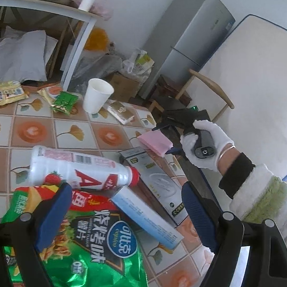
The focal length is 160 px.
### In the real world, how long is the white paper cup @ x=98, y=96? Give it in centimetres.
10.1

### So which is further, the red cap @ x=134, y=176 or the green snack bag @ x=100, y=259?
red cap

### Check which of the long light blue box @ x=147, y=219 and the grey flat box @ x=153, y=180 is farther from the camera.
grey flat box

